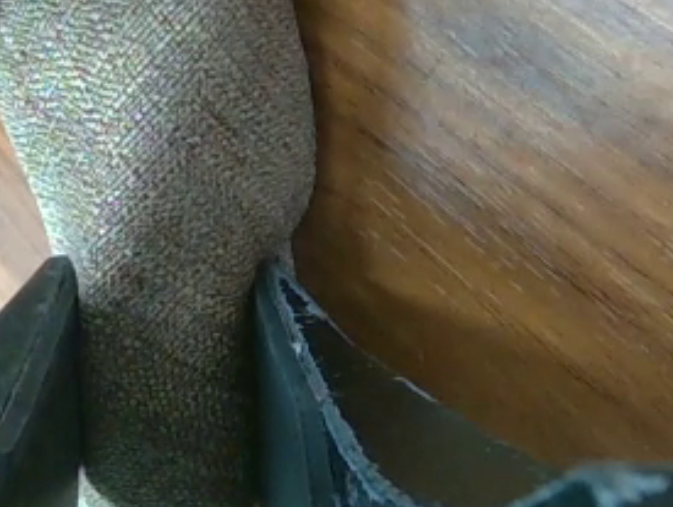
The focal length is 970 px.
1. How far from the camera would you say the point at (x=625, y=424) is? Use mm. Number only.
119
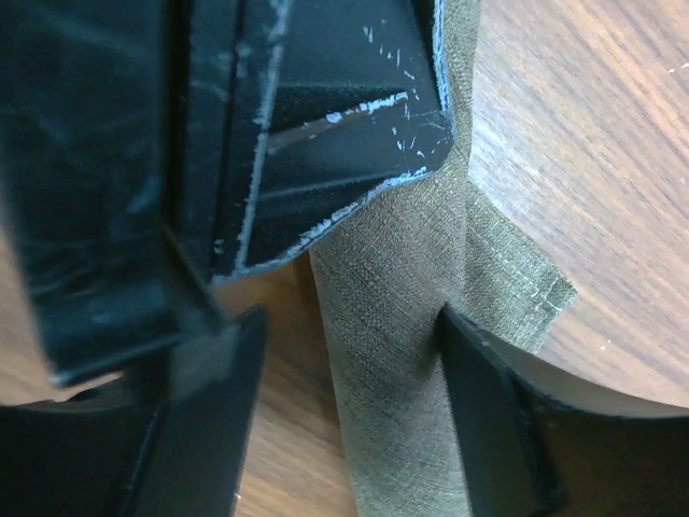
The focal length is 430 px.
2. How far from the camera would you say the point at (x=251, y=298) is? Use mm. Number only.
150
